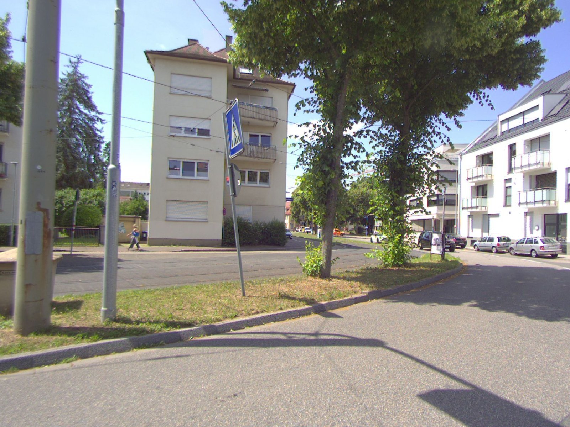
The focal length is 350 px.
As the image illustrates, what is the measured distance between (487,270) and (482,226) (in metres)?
27.2

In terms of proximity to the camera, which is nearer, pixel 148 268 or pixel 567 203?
pixel 148 268

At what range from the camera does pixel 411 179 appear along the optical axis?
1240 centimetres

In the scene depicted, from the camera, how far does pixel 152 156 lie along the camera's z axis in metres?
25.9

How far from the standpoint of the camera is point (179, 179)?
26142 millimetres

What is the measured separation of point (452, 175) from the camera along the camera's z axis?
4581 cm

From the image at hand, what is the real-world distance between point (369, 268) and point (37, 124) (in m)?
9.27

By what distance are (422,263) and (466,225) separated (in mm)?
30376

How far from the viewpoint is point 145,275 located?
1050 centimetres

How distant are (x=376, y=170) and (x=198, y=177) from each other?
17.1 m

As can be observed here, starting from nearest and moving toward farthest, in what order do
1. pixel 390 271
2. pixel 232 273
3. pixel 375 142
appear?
pixel 390 271, pixel 232 273, pixel 375 142

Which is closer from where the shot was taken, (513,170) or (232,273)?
(232,273)

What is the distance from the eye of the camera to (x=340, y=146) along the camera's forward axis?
878cm

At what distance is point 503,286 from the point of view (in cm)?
855

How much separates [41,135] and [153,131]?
76.2ft

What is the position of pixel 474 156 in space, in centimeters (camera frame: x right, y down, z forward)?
(2073, -602, 3757)

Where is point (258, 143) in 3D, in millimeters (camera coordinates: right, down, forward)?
(-2266, -5788, 30132)

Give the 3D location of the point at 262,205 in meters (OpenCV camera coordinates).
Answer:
(-1.88, -0.69, 29.99)

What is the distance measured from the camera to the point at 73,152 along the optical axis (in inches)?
1579

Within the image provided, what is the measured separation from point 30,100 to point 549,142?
3374 cm

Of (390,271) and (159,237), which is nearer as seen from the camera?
(390,271)

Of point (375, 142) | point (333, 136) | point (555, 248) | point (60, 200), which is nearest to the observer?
point (333, 136)

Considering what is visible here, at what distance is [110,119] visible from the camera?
4621mm
